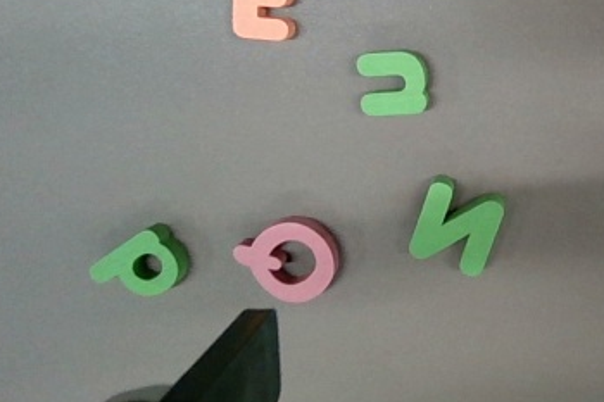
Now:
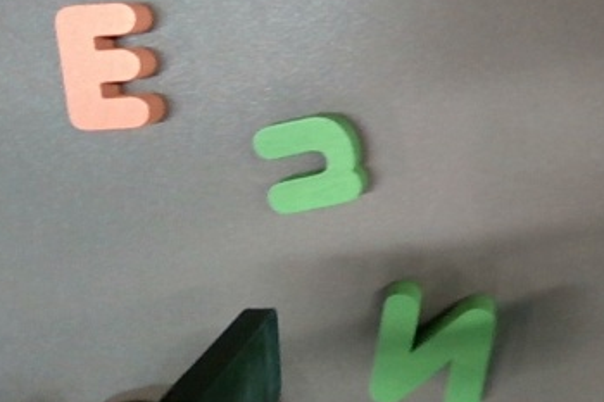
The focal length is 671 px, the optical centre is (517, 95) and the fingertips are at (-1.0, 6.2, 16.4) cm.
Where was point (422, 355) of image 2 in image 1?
[449, 228]
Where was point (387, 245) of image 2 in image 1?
[436, 148]
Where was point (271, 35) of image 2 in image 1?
out of view
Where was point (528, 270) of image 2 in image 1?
[535, 181]
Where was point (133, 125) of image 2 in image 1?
[273, 38]
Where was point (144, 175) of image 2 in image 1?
[273, 74]
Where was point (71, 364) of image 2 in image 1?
[201, 199]
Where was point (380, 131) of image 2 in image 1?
[443, 69]
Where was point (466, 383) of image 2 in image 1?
[477, 252]
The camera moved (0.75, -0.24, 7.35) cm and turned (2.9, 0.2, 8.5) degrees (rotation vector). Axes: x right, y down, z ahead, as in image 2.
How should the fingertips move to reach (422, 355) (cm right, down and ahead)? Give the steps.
In image 1: (449, 228)
Lens distortion: small
Without the rotation = (449, 228) rotated by (-2.9, -0.2, -8.5) degrees = (469, 273)
Shift in y = 273 - 355 = -82 px
Pixels from centre = 273 - 95 = 178 px
Depth = (focal length * move down - pixels from centre * move ahead) / shift = (671 * (-0.24) - 178 * 7.35) / (-82) = (-161.04 - 1308.3) / (-82) = -1469.34 / (-82) = 17.9 cm
Right of the camera = (x - centre x) * depth / focal length = (422 - 517) * 17.9 / 671 = -2.5 cm
Down from the camera = (y - centre y) * depth / focal length = (355 - 95) * 17.9 / 671 = 6.9 cm
Offset = (right, down, depth) - fingertips = (-2.5, 6.9, 17.9) - (-1.0, 6.2, 16.4) = (-1.5, 0.7, 1.5) cm
Between the fingers? maybe
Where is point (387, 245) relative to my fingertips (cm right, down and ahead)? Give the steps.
In image 1: (436, 148)
Lens distortion: small
Without the rotation = (436, 148) rotated by (-2.9, -0.2, -8.5) degrees = (444, 194)
Shift in x = 444 - 387 = 57 px
Pixels from centre = 444 - 517 = -73 px
Depth = (focal length * move right - pixels from centre * move ahead) / shift = (671 * 0.75 - (-73) * 7.35) / 57 = (503.25 - (-536.55)) / 57 = 1039.8 / 57 = 18.2 cm
Right of the camera = (x - centre x) * depth / focal length = (387 - 517) * 18.2 / 671 = -3.5 cm
Down from the camera = (y - centre y) * depth / focal length = (245 - 95) * 18.2 / 671 = 4.1 cm
Offset = (right, down, depth) - fingertips = (-3.5, 4.1, 18.2) - (-1.0, 6.2, 16.4) = (-2.5, -2.1, 1.8) cm
Between the fingers? no
